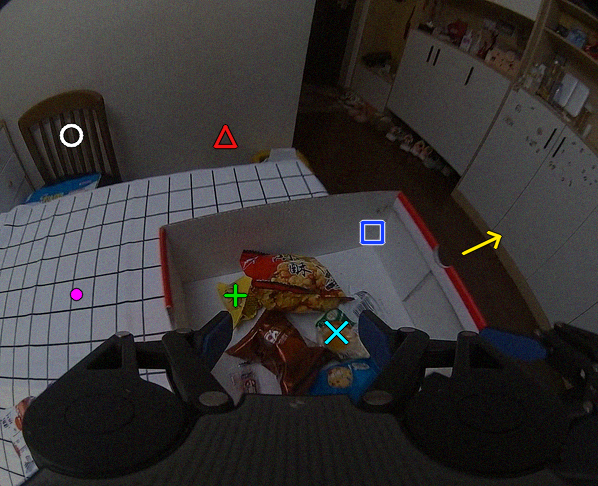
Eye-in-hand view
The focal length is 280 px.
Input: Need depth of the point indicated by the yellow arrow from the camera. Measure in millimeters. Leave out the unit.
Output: 1458
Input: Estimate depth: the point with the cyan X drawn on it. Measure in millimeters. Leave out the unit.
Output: 283
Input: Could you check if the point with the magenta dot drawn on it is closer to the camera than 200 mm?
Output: No.
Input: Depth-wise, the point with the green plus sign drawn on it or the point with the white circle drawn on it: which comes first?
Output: point with the green plus sign drawn on it
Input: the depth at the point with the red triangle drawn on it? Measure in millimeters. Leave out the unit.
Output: 1123
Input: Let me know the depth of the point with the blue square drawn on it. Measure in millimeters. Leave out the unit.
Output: 379
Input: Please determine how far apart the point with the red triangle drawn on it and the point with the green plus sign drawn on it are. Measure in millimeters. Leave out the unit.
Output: 1017
